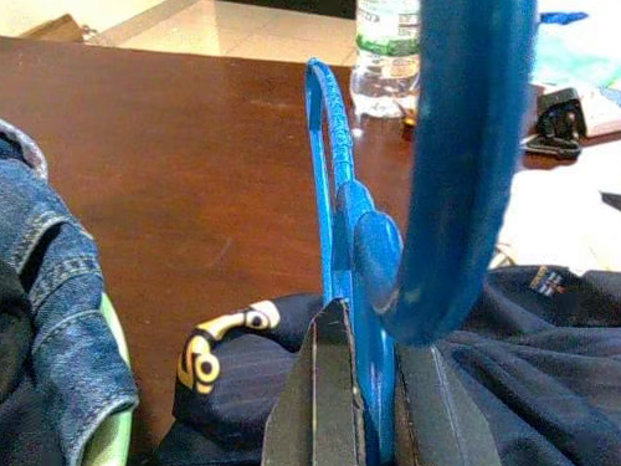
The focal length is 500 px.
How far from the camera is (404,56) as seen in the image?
0.498 m

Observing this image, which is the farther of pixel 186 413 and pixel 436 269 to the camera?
pixel 186 413

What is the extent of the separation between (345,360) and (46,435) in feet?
0.412

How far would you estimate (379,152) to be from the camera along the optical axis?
0.502 meters

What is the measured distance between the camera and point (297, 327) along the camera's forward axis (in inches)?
9.78

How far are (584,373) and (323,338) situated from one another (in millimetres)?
167

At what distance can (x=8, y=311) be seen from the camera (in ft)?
0.572

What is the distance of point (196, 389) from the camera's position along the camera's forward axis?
209mm

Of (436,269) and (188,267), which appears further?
(188,267)

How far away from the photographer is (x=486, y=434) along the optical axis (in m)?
0.072

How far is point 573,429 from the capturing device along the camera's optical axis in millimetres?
174

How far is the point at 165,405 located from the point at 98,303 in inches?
4.20

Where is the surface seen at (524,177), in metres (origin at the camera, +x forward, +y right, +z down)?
(0.326, 0.135, -0.035)

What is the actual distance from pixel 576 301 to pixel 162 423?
22.5 centimetres

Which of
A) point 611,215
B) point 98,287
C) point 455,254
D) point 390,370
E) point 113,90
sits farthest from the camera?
point 113,90

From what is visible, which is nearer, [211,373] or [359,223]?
[359,223]

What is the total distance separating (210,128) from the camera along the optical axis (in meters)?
0.532

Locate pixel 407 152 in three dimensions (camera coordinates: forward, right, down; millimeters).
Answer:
(502, 94, -78)

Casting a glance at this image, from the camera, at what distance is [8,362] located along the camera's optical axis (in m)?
0.163

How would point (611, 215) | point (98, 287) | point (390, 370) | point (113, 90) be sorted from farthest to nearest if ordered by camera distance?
point (113, 90), point (611, 215), point (98, 287), point (390, 370)

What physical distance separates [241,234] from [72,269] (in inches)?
7.87

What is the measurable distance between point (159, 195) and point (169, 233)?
0.053 meters

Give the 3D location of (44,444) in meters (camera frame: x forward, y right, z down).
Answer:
(0.157, -0.082, 0.065)
